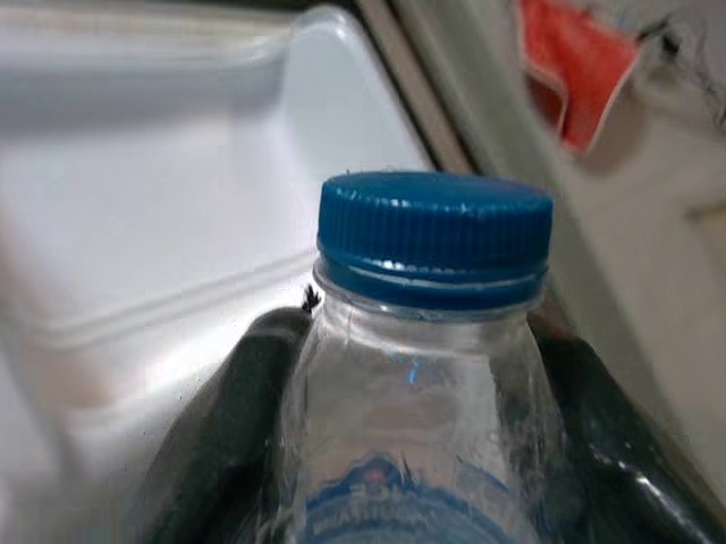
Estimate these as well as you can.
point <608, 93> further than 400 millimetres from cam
Yes

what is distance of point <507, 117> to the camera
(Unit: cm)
About 90.2 centimetres

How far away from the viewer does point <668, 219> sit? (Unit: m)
About 0.856 metres

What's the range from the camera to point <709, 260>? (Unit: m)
About 0.860 metres

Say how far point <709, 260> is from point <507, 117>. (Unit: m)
About 0.464 metres

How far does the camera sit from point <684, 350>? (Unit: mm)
About 835 millimetres

